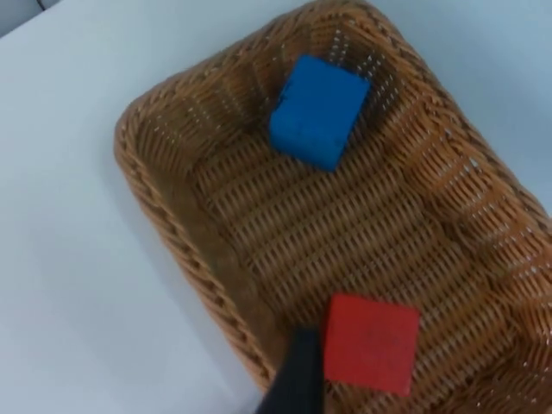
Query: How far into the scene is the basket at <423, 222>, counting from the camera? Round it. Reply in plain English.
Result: That's 37cm.
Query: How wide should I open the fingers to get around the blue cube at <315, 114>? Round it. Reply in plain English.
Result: Looks like 5cm.
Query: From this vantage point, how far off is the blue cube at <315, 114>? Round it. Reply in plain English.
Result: Somewhere near 33cm.
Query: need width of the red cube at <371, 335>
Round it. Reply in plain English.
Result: I'd put it at 5cm.
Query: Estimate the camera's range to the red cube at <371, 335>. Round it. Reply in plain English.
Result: The red cube at <371, 335> sits about 30cm away.
